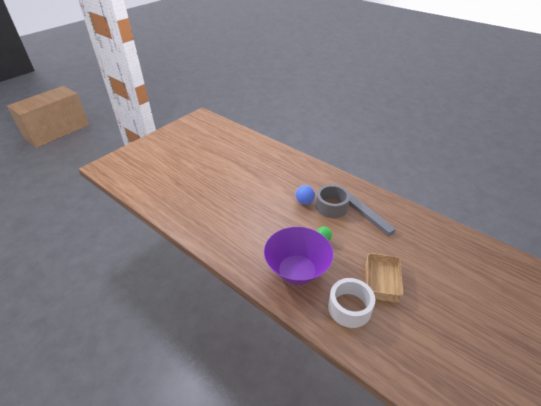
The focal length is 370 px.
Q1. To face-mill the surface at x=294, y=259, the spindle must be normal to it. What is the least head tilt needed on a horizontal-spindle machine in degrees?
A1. 89

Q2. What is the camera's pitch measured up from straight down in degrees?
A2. 48

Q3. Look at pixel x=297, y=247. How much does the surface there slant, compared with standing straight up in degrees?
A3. 29

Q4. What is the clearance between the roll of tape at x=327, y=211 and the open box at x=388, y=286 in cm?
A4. 16.4

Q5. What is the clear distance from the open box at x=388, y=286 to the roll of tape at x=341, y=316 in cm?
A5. 0.6

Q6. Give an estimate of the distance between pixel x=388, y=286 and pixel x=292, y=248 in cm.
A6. 24.9

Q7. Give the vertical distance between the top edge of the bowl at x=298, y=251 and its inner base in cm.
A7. 6.8

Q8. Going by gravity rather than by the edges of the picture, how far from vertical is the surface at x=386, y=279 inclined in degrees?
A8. 90

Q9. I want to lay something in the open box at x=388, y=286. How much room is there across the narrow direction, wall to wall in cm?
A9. 7.6

